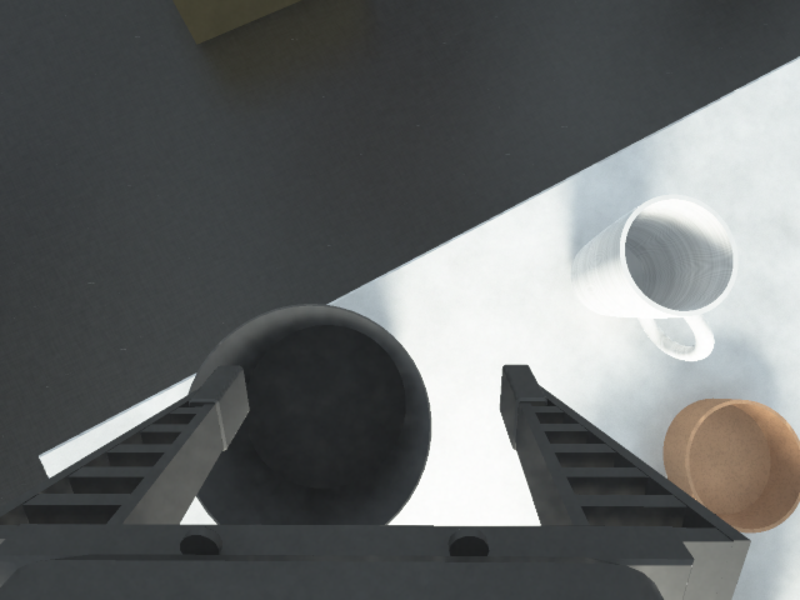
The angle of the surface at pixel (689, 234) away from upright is 4°.
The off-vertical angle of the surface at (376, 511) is 1°.
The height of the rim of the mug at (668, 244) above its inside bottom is 8cm.
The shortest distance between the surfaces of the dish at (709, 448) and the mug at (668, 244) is 5cm.
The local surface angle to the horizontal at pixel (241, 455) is 87°.
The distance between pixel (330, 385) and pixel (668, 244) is 26cm.
